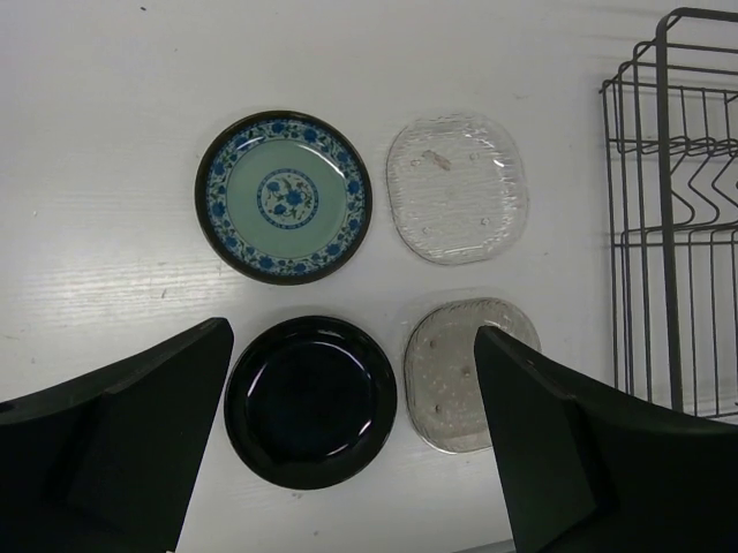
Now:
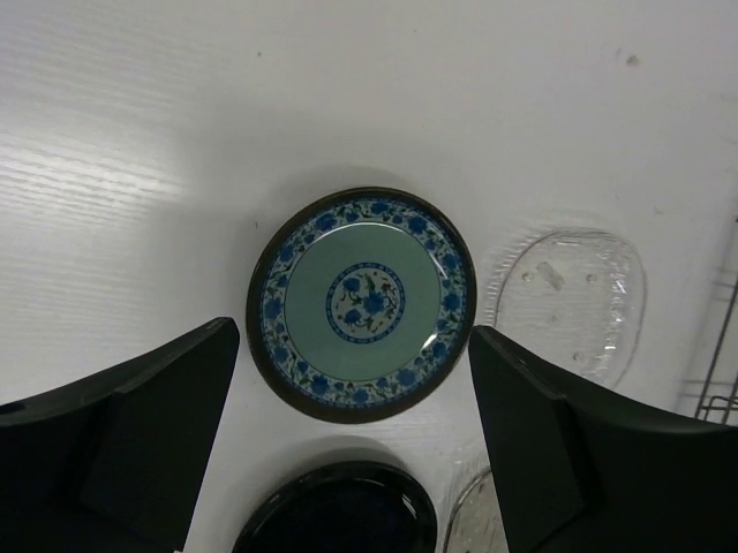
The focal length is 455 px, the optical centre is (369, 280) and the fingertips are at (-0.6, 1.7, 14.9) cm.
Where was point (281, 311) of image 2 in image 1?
[225, 211]
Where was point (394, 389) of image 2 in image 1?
[325, 259]
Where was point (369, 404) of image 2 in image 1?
[307, 272]
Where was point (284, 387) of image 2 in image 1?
[237, 263]
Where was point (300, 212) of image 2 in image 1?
[218, 137]
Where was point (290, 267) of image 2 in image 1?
[225, 179]
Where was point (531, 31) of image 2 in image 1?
out of view
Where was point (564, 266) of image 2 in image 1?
[446, 151]
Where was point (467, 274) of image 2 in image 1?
[357, 162]
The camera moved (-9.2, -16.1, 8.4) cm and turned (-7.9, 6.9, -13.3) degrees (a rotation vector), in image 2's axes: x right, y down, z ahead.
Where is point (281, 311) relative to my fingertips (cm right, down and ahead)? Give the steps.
Same point in image 1: (225, 211)
Lens distortion: small
Without the rotation = (225, 211) rotated by (7.9, -6.9, 13.3) degrees = (185, 100)
Shift in y = 100 - 311 = -211 px
Pixels from centre = 100 - 280 = -180 px
Depth = (focal length * move down - pixels from centre * move ahead) / shift = (455 * (-16.1) - (-180) * 8.4) / (-211) = (-7325.5 - (-1512)) / (-211) = -5813.5 / (-211) = 27.6 cm
Right of the camera = (x - centre x) * depth / focal length = (281 - 369) * 27.6 / 455 = -5.3 cm
Down from the camera = (y - centre y) * depth / focal length = (311 - 280) * 27.6 / 455 = 1.9 cm
From the fingertips = (right, down, depth) - fingertips = (-5.3, 1.9, 27.6) - (-0.6, 1.7, 14.9) = (-4.7, 0.2, 12.7) cm
Would closing now pinch that exact spot? no
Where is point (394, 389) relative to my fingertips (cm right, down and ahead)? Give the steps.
Same point in image 1: (325, 259)
Lens distortion: small
Without the rotation = (325, 259) rotated by (7.9, -6.9, 13.3) degrees = (282, 178)
Shift in y = 178 - 389 = -211 px
Pixels from centre = 178 - 280 = -102 px
Depth = (focal length * move down - pixels from centre * move ahead) / shift = (455 * (-16.1) - (-102) * 8.4) / (-211) = (-7325.5 - (-856.8)) / (-211) = -6468.7 / (-211) = 30.7 cm
Right of the camera = (x - centre x) * depth / focal length = (394 - 369) * 30.7 / 455 = 1.7 cm
Down from the camera = (y - centre y) * depth / focal length = (389 - 280) * 30.7 / 455 = 7.4 cm
From the fingertips = (right, down, depth) - fingertips = (1.7, 7.4, 30.7) - (-0.6, 1.7, 14.9) = (2.3, 5.7, 15.8) cm
Would closing now pinch that exact spot? no
